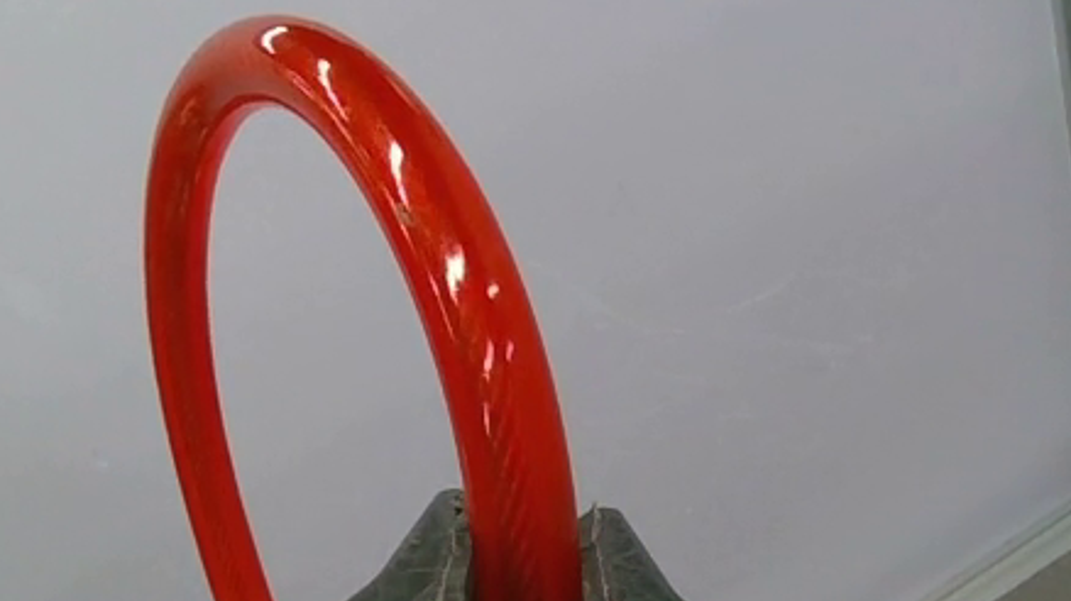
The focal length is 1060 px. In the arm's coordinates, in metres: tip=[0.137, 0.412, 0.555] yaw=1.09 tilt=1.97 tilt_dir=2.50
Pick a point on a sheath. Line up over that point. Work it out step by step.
Sheath: at (502, 548)
Where the gripper would land: (531, 520)
Error right in the picture: about 0.002 m
Error up in the picture: about -0.027 m
Picture right, in the arm's axes = (cos(yaw), sin(yaw)) = (cos(1.09), sin(1.09)) = (0.462, 0.887)
Picture up, in the arm's axes = (-sin(yaw), cos(yaw)) = (-0.887, 0.462)
Move = error right * picture right + error up * picture up = 0.002 * (0.462, 0.887) + (-0.027) * (-0.887, 0.462) = (0.025, -0.011) m
Target = tip + move = (0.137, 0.412) + (0.025, -0.011) = (0.162, 0.401) m
Length of the move = sqrt(0.025^2 + (-0.011)^2) = 0.027 m
Lined up to begin with (within 0.02 m)? 0.027 >= 0.02, so no
